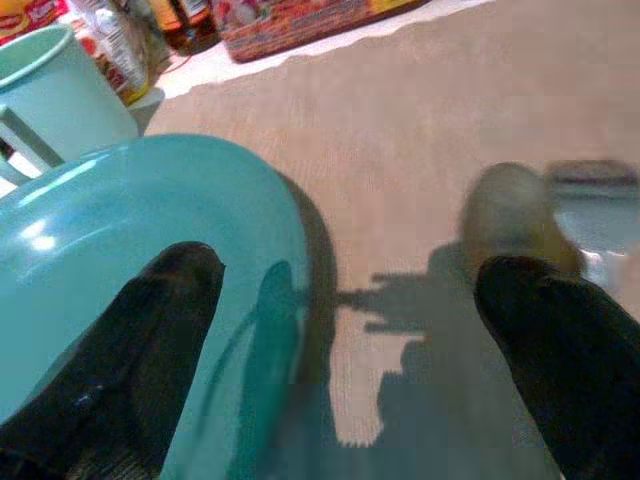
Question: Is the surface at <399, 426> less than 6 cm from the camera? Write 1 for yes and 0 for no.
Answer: 0

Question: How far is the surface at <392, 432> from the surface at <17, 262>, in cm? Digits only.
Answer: 20.6

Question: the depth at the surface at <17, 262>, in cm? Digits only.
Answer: 21.0

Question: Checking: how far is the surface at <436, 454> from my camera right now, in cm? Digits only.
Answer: 10.9

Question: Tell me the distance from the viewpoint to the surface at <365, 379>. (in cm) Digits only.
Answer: 12.8

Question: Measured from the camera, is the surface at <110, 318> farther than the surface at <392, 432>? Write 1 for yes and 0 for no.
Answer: 0

